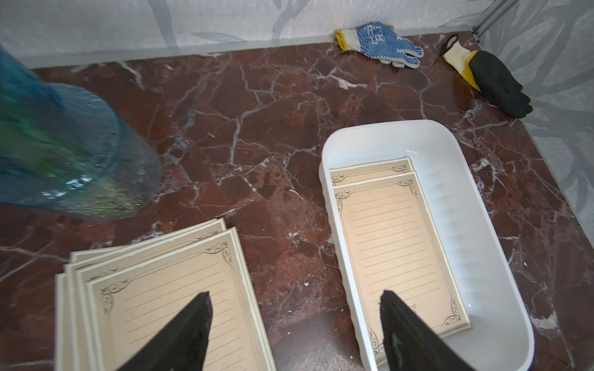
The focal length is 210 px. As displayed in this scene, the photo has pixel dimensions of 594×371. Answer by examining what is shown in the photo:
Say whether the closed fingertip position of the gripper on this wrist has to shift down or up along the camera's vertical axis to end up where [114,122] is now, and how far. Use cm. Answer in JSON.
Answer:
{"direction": "up", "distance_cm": 11.1}

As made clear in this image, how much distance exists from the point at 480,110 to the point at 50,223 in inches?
32.31

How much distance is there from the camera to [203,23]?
1.236 feet

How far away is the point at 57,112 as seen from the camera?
17.3 cm

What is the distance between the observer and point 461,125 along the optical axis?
1.529 ft

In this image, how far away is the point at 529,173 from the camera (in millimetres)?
470

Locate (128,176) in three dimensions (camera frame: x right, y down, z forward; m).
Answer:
(-0.193, -0.009, 0.239)

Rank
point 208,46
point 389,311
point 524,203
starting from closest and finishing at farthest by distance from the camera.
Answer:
point 389,311 < point 208,46 < point 524,203

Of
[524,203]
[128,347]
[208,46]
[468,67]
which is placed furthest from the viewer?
[468,67]

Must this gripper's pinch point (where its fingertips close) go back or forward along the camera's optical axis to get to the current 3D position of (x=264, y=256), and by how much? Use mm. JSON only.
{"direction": "forward", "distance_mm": 218}

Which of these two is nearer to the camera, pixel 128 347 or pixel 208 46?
pixel 128 347

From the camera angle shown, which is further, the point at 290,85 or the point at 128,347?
the point at 290,85

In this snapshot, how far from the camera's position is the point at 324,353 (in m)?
0.29

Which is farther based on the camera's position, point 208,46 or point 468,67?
point 468,67

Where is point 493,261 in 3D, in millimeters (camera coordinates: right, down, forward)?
(301, 109, 316)

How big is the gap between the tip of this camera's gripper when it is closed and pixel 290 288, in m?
0.23

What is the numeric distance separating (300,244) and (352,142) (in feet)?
0.58

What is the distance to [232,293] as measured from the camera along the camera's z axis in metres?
0.29

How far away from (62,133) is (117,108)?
18.7 cm

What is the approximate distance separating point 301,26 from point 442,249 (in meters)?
0.50

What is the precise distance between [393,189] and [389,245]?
9.5 centimetres

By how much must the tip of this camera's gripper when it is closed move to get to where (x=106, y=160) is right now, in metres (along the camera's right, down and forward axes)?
(-0.188, -0.072, 0.110)

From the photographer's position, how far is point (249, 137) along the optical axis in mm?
359

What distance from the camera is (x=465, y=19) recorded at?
22.62 inches

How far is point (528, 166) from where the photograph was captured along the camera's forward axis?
0.47m

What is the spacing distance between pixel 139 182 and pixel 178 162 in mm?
70

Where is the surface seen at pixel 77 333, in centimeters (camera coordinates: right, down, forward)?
(-26.0, 16.6, 24.7)
